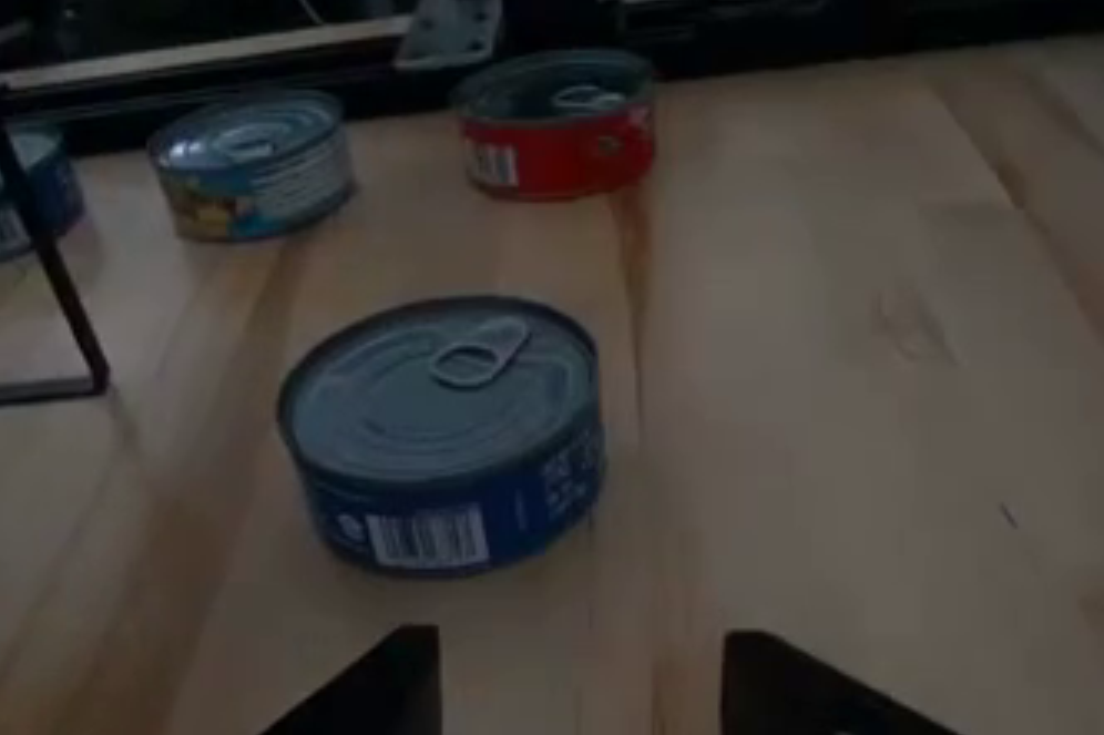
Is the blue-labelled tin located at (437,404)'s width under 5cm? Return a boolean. False
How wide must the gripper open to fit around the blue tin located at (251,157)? 77mm
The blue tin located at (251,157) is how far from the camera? 426mm
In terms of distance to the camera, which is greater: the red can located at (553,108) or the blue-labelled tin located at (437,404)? The red can
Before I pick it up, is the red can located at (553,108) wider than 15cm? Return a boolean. False
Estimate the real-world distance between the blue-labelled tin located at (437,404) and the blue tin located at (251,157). 205mm
